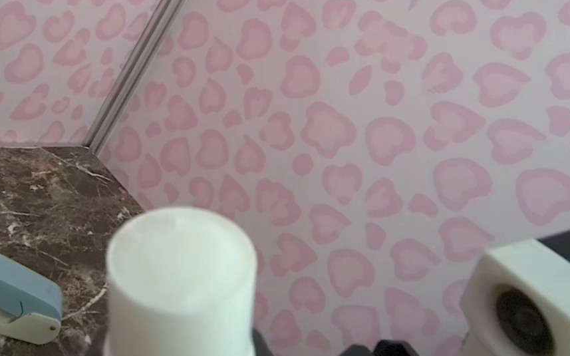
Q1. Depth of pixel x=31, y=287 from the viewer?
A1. 43.2 centimetres

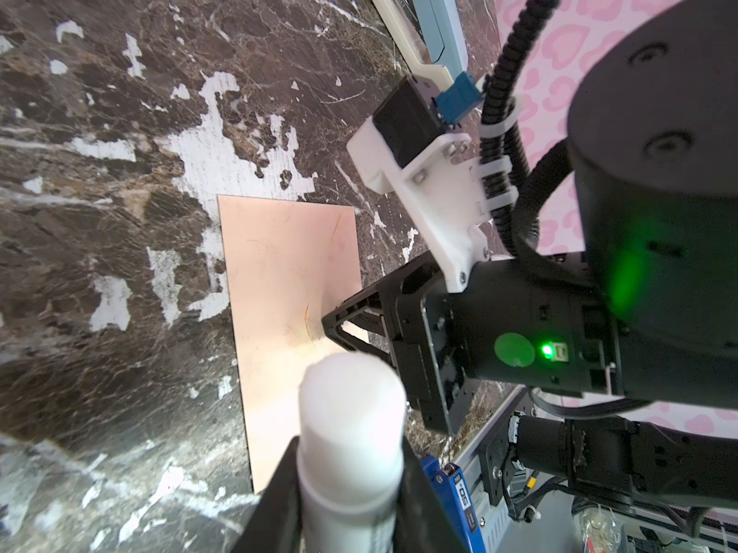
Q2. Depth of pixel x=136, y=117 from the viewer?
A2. 14.6 centimetres

